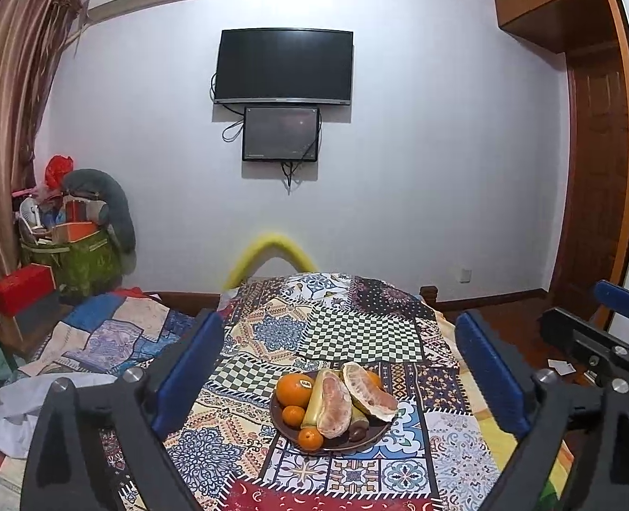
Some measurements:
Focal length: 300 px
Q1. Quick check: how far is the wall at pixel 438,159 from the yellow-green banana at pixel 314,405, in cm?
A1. 158.3 cm.

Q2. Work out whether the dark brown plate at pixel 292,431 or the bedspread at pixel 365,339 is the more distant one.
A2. The bedspread.

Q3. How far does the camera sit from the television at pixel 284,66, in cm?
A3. 131.0 cm.

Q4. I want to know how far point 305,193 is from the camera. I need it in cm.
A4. 159.8 cm.

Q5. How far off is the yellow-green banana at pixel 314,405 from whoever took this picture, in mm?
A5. 400 mm.

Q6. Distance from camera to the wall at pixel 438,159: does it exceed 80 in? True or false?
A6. False.

